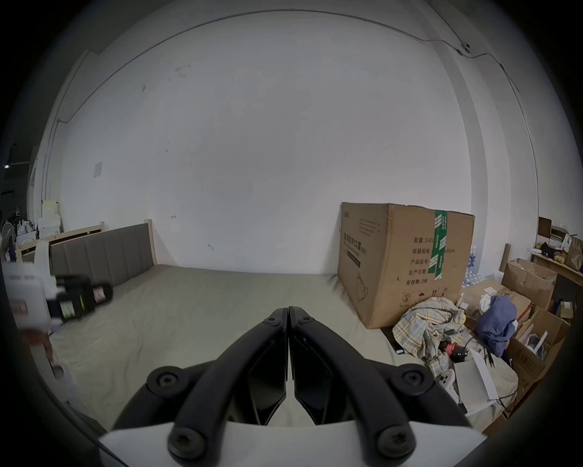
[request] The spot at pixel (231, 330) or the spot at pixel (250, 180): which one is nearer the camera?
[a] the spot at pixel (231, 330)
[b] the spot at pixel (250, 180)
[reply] a
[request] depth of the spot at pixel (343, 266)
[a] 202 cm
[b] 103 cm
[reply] b
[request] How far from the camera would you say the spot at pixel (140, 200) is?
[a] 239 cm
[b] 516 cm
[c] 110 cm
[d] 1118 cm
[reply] c
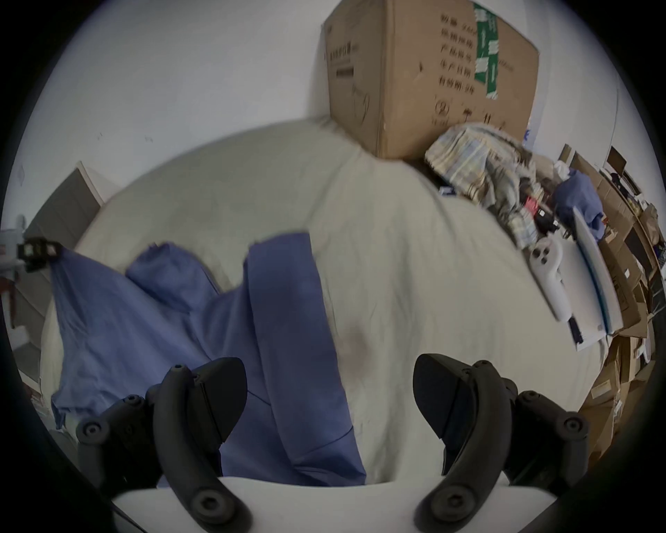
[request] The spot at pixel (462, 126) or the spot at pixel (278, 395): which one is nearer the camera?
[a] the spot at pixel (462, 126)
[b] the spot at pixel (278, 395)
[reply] b
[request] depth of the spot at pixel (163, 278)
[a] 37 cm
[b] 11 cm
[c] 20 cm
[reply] c
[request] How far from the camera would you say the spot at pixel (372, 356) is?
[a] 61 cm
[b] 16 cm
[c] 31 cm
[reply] b
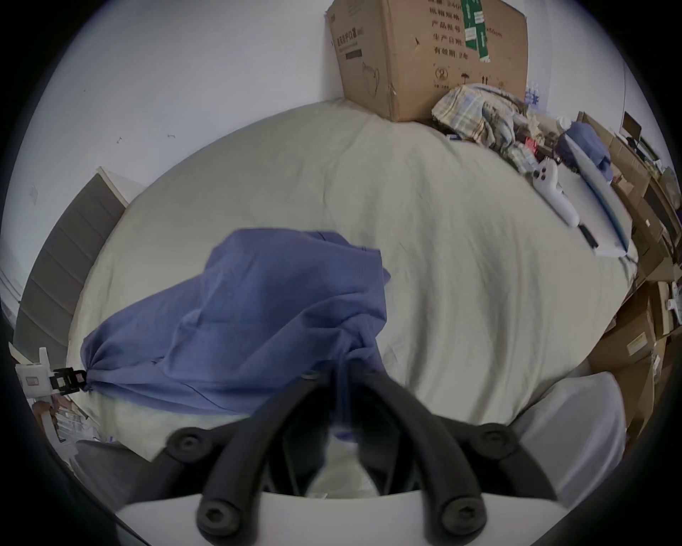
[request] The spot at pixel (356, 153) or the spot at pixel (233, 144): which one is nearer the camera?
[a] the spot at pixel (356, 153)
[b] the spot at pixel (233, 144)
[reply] a
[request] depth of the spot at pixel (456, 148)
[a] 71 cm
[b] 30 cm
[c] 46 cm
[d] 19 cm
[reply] b
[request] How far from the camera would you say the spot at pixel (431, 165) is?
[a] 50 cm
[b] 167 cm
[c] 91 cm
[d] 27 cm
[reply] d
